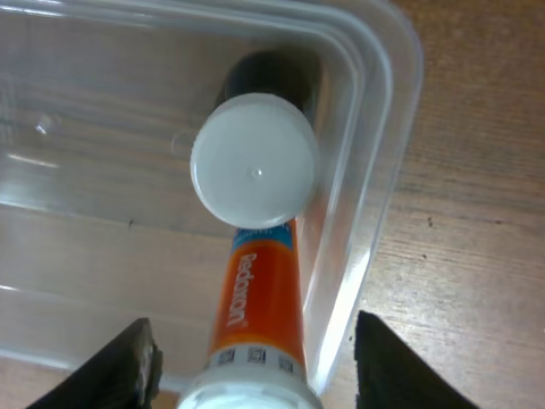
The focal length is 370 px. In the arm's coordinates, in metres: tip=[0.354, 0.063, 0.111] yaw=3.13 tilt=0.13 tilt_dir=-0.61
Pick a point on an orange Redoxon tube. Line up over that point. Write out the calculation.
Orange Redoxon tube: at (259, 322)
Going straight down, the gripper lands at: (238, 338)
Gap right in the picture ≈ 0.006 m
Gap up in the picture ≈ 0.010 m
Picture right, in the arm's axes = (cos(yaw), sin(yaw)) = (cos(3.13), sin(3.13)) = (-1.000, 0.012)
Picture up, in the arm's axes = (-sin(yaw), cos(yaw)) = (-0.012, -1.000)
Move = gap right · picture right + gap up · picture up = 0.006 · (-1.000, 0.012) + 0.010 · (-0.012, -1.000) = (-0.006, -0.010) m
Target = tip + move = (0.354, 0.063) + (-0.006, -0.010) = (0.348, 0.053) m
Distance to move = √((-0.006)² + (-0.010)²) = 0.012 m
Already lined up (within 0.02 m)? 0.012 < 0.02, so yes
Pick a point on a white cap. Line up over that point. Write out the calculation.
White cap: at (254, 160)
Going straight down, the gripper lands at: (238, 338)
Gap right in the picture ≈ 0.003 m
Gap up in the picture ≈ 0.046 m
Picture right, in the arm's axes = (cos(yaw), sin(yaw)) = (cos(3.13), sin(3.13)) = (-1.000, 0.012)
Picture up, in the arm's axes = (-sin(yaw), cos(yaw)) = (-0.012, -1.000)
Move = gap right · picture right + gap up · picture up = 0.003 · (-1.000, 0.012) + 0.046 · (-0.012, -1.000) = (-0.004, -0.046) m
Target = tip + move = (0.354, 0.063) + (-0.004, -0.046) = (0.350, 0.017) m
Distance to move = √((-0.004)² + (-0.046)²) = 0.046 m
Already lined up (within 0.02 m)? 0.046 ≥ 0.02, so no
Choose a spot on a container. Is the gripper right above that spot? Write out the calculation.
Container: at (52, 236)
Going straight down, the gripper lands at: (238, 338)
Gap right in the picture ≈ -0.134 m
Gap up in the picture ≈ -0.038 m, ignoring height (the point only appears above the landing spot because of the viewpoint)
Picture right, in the arm's axes = (cos(yaw), sin(yaw)) = (cos(3.13), sin(3.13)) = (-1.000, 0.012)
Picture up, in the arm's axes = (-sin(yaw), cos(yaw)) = (-0.012, -1.000)
Move = gap right · picture right + gap up · picture up = -0.134 · (-1.000, 0.012) + (-0.038) · (-0.012, -1.000) = (0.134, 0.036) m
Target = tip + move = (0.354, 0.063) + (0.134, 0.036) = (0.488, 0.099) m
Distance to move = √(0.134² + 0.036²) = 0.139 m
Lined up (within 0.02 m)? 0.139 ≥ 0.02, so no
